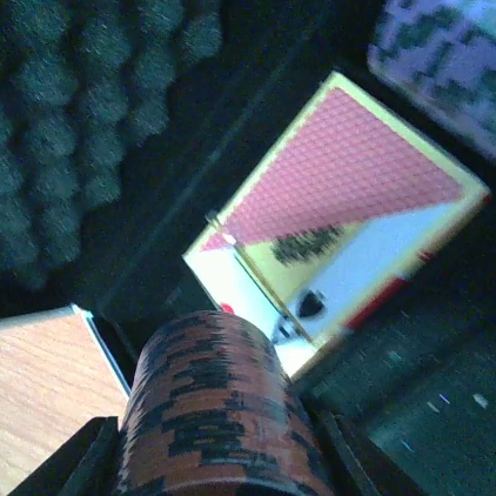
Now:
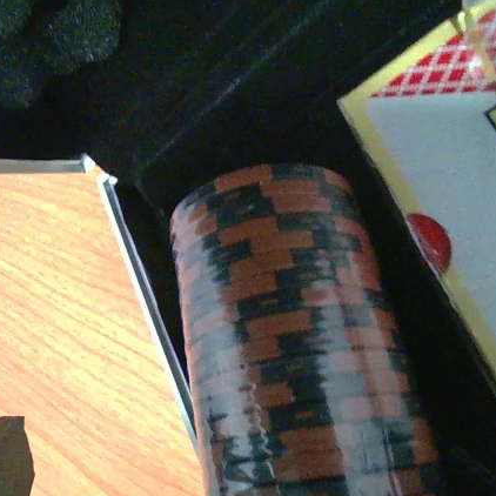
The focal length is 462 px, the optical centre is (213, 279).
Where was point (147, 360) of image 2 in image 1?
[100, 382]
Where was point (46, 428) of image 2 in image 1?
[45, 441]
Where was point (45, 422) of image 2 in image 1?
[44, 437]
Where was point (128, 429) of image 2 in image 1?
hidden
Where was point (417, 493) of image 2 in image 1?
on the gripper
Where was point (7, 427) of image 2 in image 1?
on the gripper
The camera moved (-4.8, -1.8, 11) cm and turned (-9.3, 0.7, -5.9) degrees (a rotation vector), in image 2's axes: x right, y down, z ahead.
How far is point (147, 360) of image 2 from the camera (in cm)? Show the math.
In image 1: (100, 382)
Lens distortion: small
Corrected for the turn = (100, 382) rotated by (9.3, -0.7, 5.9) degrees = (90, 294)
Shift in y = 294 − 360 = -66 px
Pixels from centre = 294 − 279 = 15 px
Depth = (focal length × move down − pixels from centre × move ahead) / shift = (462 × (-1.8) − 15 × 11) / (-66) = (-831.6 − 165) / (-66) = -996.6 / (-66) = 15.1 cm
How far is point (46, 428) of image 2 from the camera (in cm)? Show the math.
In image 1: (45, 441)
Lens distortion: small
Corrected for the turn = (45, 441) rotated by (9.3, -0.7, 5.9) degrees = (34, 344)
Shift in y = 344 − 428 = -84 px
Pixels from centre = 344 − 279 = 65 px
Depth = (focal length × move down − pixels from centre × move ahead) / shift = (462 × (-1.8) − 65 × 11) / (-84) = (-831.6 − 715) / (-84) = -1546.6 / (-84) = 18.4 cm
